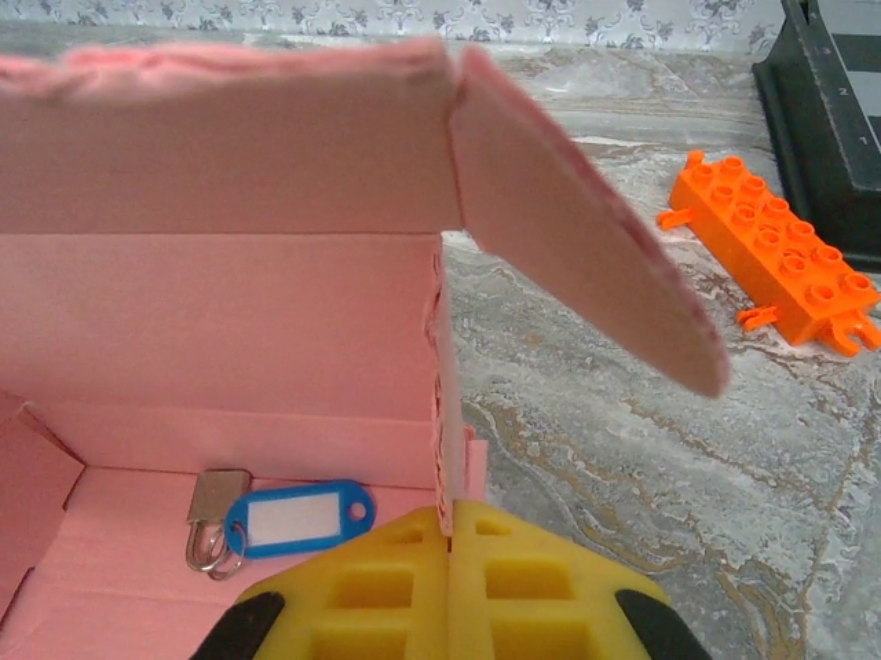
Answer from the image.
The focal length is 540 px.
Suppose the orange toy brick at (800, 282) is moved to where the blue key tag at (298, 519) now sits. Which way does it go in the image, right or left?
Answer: Left.
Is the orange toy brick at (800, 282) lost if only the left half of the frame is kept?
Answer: Yes.
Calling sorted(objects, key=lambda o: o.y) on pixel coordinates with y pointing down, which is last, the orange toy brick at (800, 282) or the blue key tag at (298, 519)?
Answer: The blue key tag.
